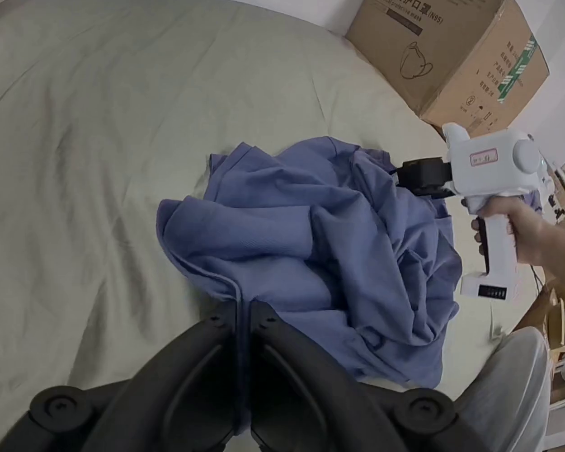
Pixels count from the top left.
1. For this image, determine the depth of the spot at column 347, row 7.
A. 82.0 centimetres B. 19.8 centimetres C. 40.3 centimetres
A
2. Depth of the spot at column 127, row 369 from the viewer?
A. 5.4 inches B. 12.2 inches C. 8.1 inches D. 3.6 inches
A
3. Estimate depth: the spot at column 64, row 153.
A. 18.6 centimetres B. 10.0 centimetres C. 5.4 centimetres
A
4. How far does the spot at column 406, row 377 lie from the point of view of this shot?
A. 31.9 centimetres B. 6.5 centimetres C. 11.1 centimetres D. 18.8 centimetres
D
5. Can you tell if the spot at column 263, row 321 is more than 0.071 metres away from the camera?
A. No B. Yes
B
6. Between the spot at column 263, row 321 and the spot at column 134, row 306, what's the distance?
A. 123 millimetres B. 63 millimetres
A
